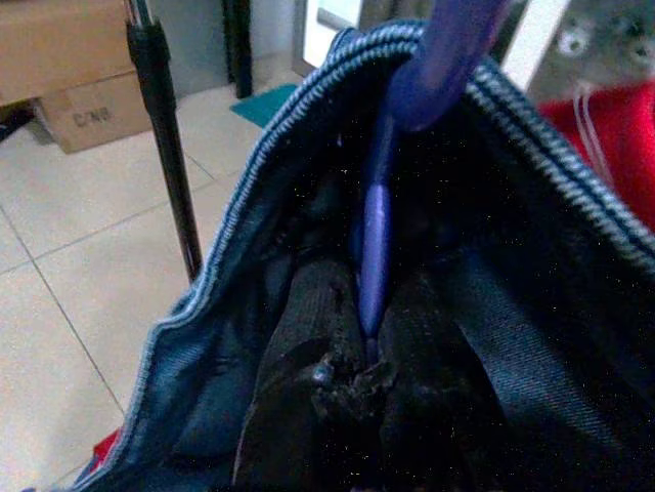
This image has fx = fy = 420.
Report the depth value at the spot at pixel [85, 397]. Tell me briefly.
Around 0.817 m.

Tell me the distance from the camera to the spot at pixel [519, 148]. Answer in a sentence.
I'd estimate 0.058 m.

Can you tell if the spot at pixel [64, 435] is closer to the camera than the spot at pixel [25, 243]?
yes

